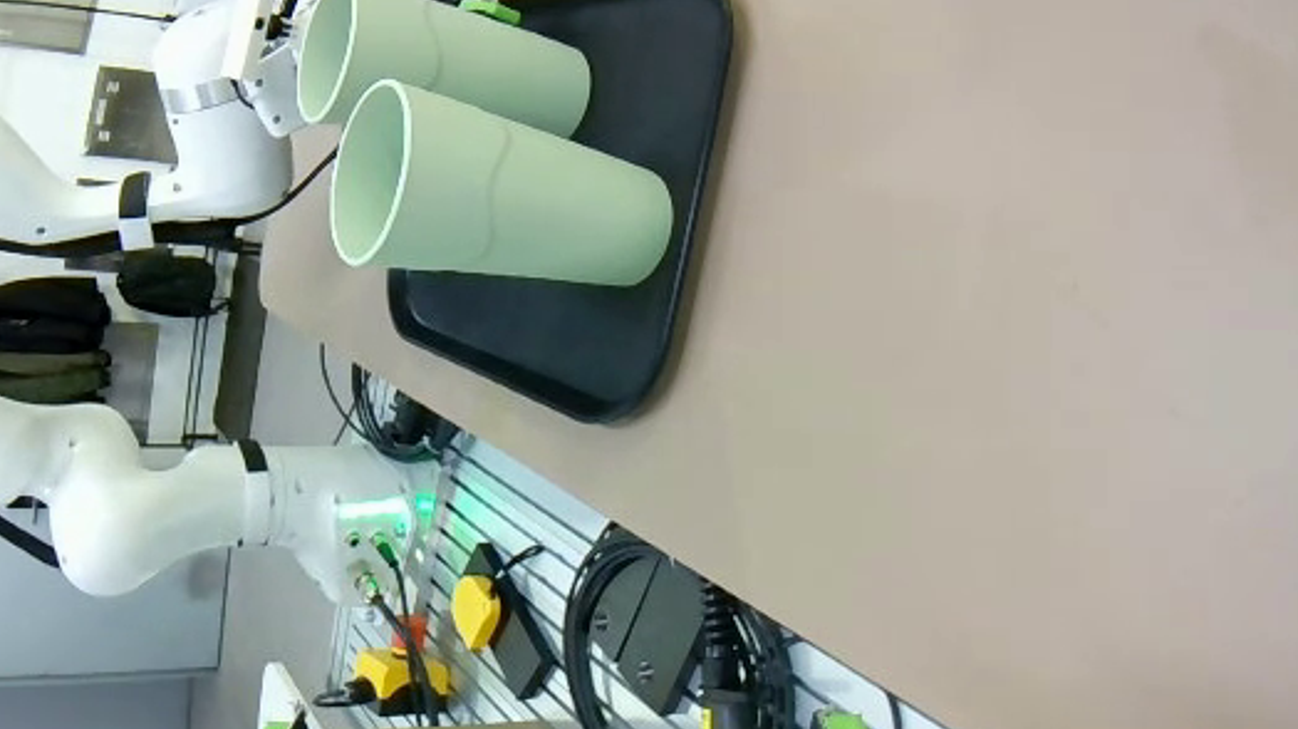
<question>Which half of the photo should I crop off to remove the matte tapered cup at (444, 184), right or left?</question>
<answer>left</answer>
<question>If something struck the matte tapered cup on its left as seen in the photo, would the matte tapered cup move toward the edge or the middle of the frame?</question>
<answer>the middle</answer>
